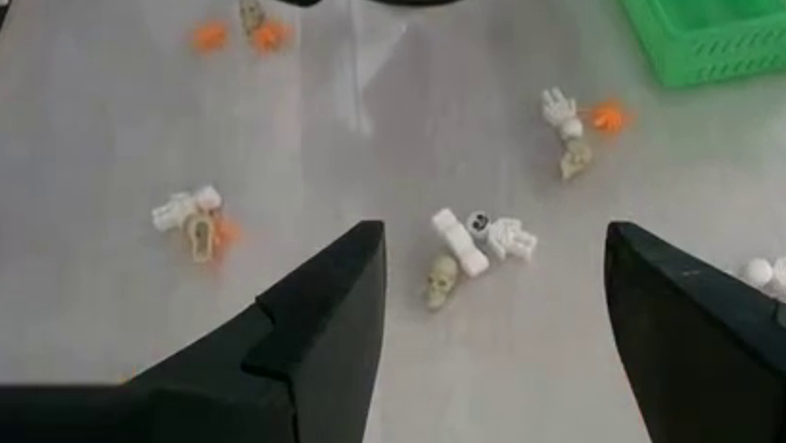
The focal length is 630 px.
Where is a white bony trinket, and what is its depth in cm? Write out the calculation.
Location: (474, 261)
Edge pixels: (439, 213), (480, 271)
Size in pixels = √((480 − 439)² + (271 − 213)²) = 71 px
Actual size ≈ 3.4 cm
Depth = focal length × actual size / size in pixels = 630 × 3.4 / 71 = 30.2 cm
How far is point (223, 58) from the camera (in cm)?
40.9
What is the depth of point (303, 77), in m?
0.390
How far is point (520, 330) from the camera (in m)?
0.283
